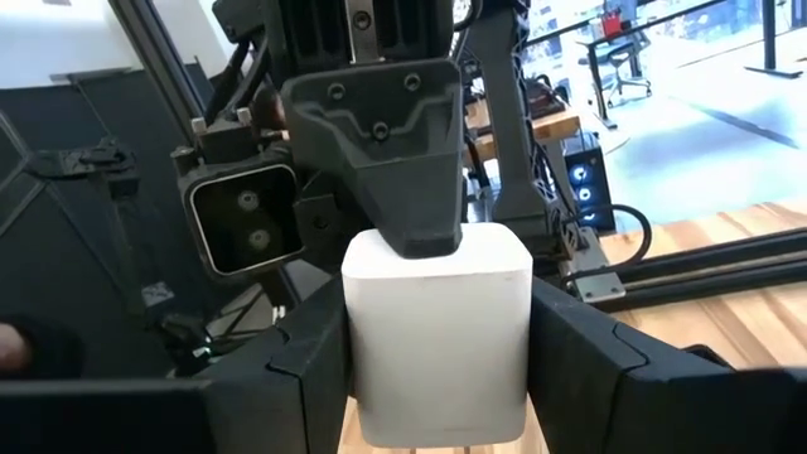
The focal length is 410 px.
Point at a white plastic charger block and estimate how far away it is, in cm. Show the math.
Pixel: (438, 309)
Opposite edges: (352, 343), (527, 330)
Size in pixels = sqrt((527 - 352)**2 + (343 - 330)**2) = 175 px
Real size ~ 3.5 cm
Depth = focal length * real size / size in pixels = 410 * 3.5 / 175 = 8.2 cm
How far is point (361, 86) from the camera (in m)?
0.125
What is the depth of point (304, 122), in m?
0.125
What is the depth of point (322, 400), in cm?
7.0
